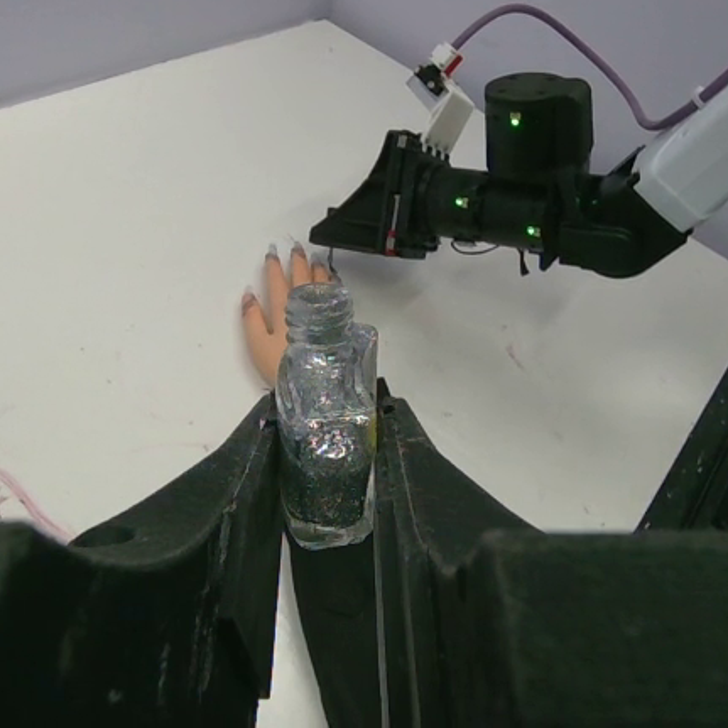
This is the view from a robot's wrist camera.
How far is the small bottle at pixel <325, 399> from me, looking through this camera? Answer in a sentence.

The small bottle at pixel <325, 399> is at a depth of 119 mm.

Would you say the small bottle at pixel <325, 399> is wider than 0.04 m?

nope

